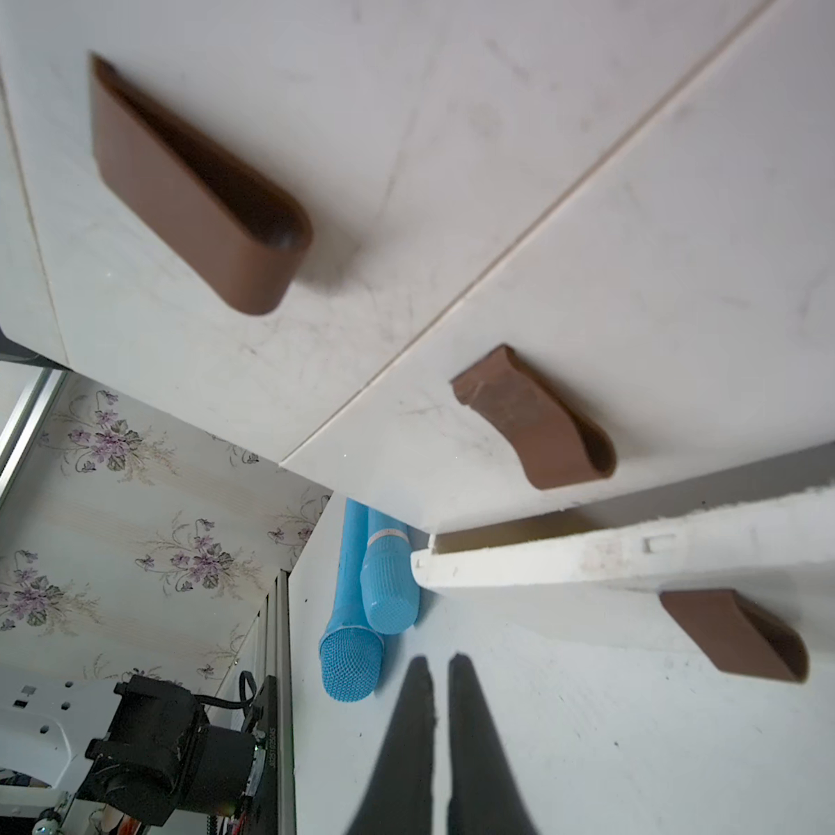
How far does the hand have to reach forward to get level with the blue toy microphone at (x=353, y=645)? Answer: Around 17.2 centimeters.
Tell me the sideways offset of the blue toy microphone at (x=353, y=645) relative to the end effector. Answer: 6.1 centimeters left.
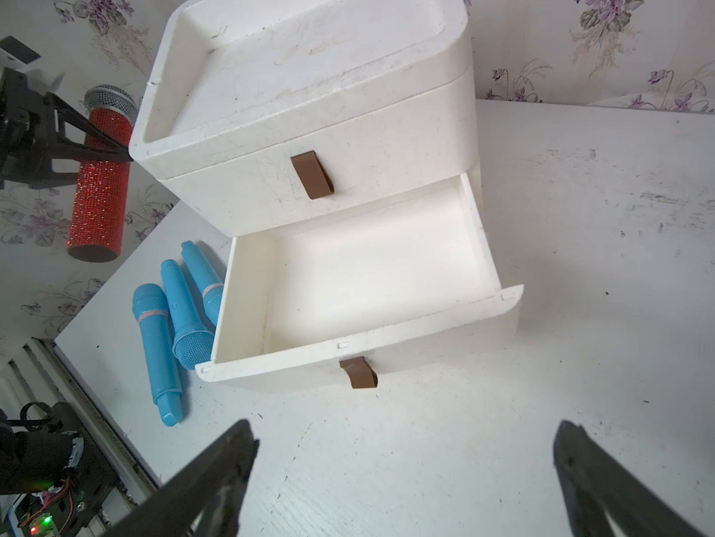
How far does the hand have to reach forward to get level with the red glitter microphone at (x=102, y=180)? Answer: Around 24.6 centimeters.
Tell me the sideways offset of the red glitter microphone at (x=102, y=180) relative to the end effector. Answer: 30.6 centimeters left.
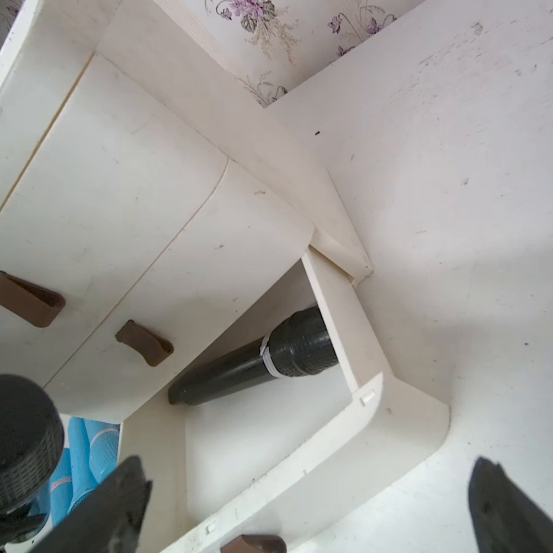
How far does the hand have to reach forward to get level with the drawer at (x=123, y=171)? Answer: Around 13.2 centimeters.
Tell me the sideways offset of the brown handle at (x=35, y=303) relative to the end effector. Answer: 15.9 centimeters left.
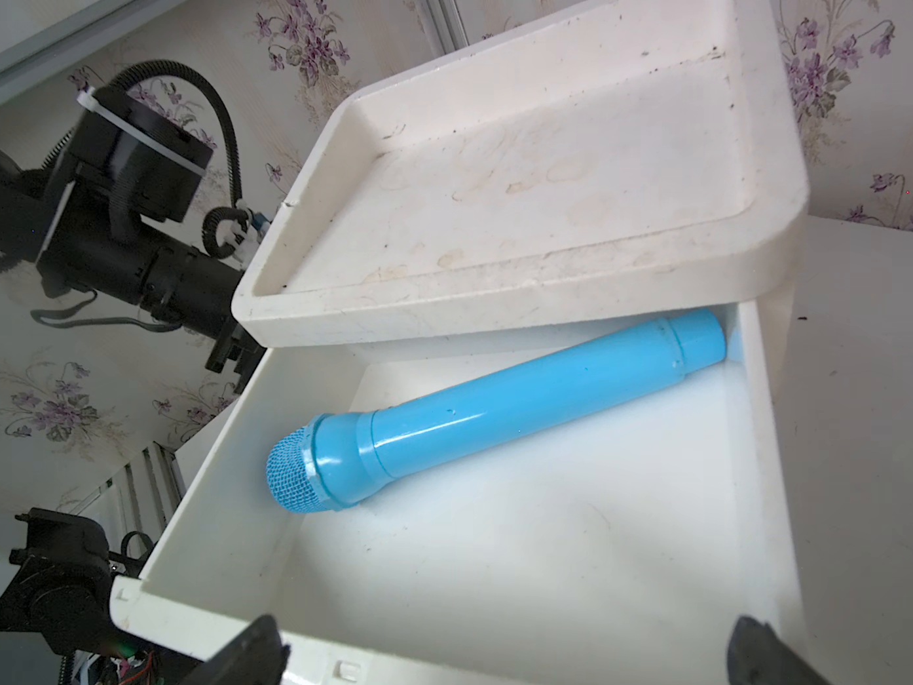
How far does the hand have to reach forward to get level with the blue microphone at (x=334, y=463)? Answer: Around 11.5 centimeters.
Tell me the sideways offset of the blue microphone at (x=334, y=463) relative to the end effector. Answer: 8.2 centimeters left.
